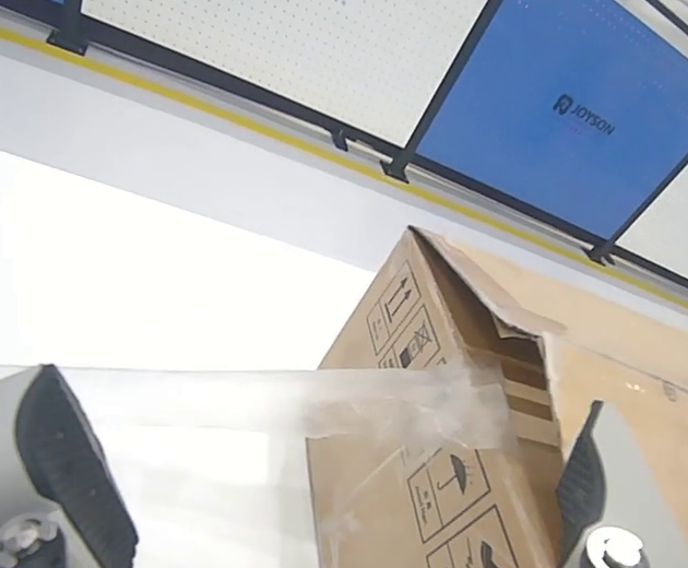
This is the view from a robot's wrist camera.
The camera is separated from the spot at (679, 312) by 10 ft.
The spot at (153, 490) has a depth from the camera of 1 ft.
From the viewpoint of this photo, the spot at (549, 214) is 10 ft away.
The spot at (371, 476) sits 1 ft from the camera.
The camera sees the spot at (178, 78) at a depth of 8 ft.
